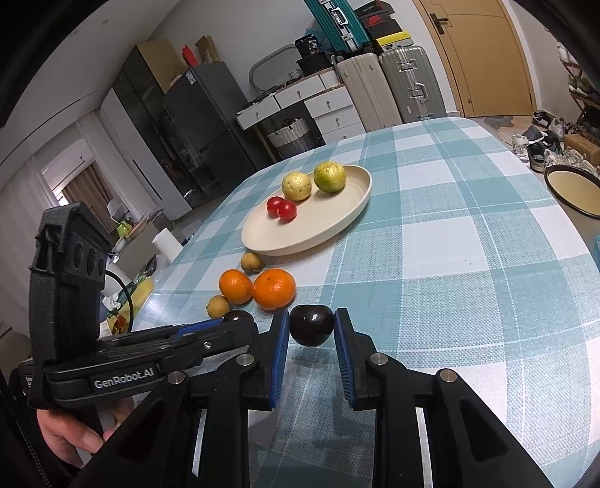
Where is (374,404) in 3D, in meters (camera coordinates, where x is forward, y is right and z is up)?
(0.065, 0.022, -0.049)

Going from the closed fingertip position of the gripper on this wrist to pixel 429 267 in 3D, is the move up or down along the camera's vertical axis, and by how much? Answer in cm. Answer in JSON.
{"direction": "up", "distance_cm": 2.9}

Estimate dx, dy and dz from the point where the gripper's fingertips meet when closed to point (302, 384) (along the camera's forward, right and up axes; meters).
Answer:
(0.026, -0.008, -0.057)

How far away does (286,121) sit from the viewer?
1.964 m

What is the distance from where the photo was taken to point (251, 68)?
6.015 ft

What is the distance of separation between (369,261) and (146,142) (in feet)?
11.896

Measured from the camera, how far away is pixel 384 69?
47.87 inches

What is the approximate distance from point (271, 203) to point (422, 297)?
27.3cm

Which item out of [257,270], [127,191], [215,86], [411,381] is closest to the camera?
[411,381]

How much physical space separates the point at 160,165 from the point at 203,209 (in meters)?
0.981

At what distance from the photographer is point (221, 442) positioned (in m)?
0.042

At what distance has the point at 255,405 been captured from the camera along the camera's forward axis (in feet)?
0.212

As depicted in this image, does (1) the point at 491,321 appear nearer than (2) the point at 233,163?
Yes

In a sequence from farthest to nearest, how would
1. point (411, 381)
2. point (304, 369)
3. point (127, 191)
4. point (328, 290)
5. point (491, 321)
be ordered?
point (127, 191), point (328, 290), point (304, 369), point (491, 321), point (411, 381)

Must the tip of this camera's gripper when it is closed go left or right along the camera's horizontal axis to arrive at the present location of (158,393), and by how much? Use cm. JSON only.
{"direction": "left", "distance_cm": 5.2}

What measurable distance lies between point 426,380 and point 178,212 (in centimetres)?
391.0

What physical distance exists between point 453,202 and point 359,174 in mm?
149

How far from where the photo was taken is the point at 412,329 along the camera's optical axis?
0.151 metres

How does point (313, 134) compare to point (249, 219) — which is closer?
point (249, 219)

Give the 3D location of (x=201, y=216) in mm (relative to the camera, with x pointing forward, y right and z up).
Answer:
(2763, -1447, 569)

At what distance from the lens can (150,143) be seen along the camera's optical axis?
2354 mm

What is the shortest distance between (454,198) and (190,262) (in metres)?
0.463

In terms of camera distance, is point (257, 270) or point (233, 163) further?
point (233, 163)

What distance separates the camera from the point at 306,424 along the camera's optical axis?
0.426 feet

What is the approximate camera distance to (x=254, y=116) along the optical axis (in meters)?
1.754

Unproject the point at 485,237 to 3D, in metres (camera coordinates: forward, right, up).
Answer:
(0.173, 0.166, 0.021)

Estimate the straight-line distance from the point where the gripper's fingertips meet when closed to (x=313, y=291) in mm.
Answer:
93
